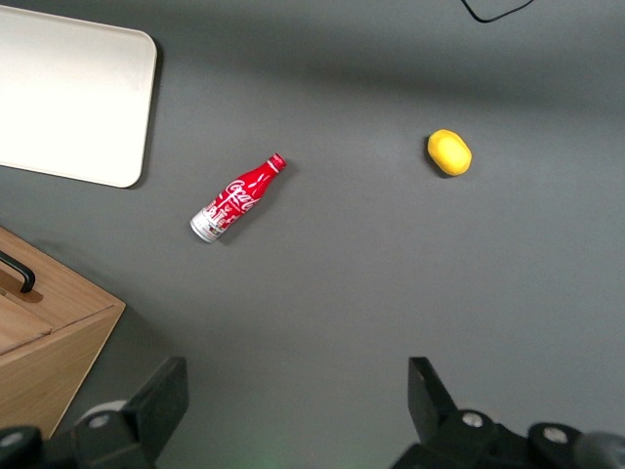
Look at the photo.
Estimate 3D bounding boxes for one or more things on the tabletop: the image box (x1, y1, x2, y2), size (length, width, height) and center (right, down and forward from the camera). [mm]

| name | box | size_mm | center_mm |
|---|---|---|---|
| yellow lemon | [428, 129, 472, 176] | [79, 54, 45] | [226, -136, 625] |

